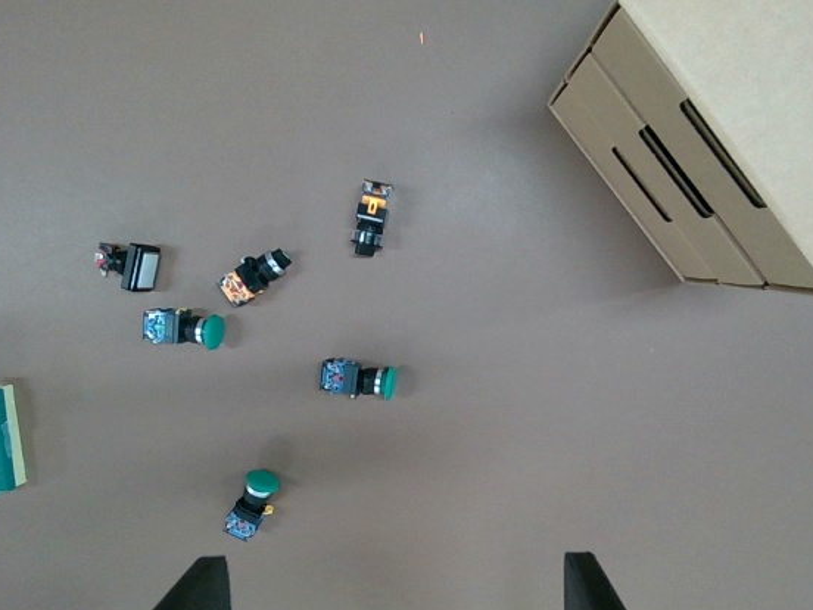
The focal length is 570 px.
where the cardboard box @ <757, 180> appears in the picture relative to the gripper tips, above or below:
above
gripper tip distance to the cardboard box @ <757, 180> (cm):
34.3
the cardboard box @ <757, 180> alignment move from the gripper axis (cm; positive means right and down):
[22.1, -14.8]
